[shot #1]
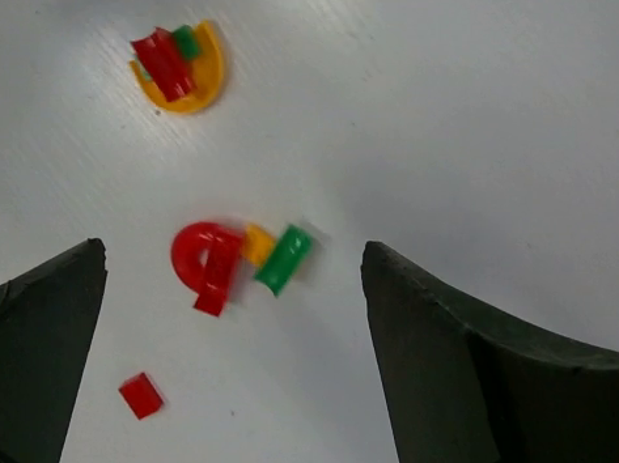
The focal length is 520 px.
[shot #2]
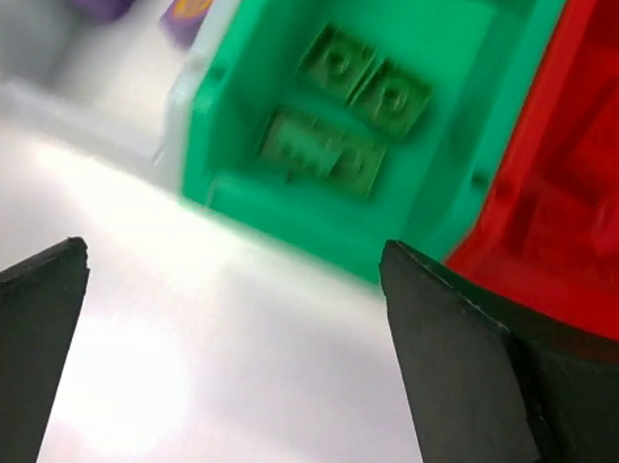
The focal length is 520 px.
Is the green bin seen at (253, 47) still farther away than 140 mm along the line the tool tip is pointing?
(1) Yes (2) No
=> 2
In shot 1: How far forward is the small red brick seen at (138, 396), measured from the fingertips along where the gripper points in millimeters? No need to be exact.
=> 21 mm
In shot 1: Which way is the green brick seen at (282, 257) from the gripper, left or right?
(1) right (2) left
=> 1
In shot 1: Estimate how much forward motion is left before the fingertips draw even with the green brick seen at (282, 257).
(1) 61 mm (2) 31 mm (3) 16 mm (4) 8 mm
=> 1
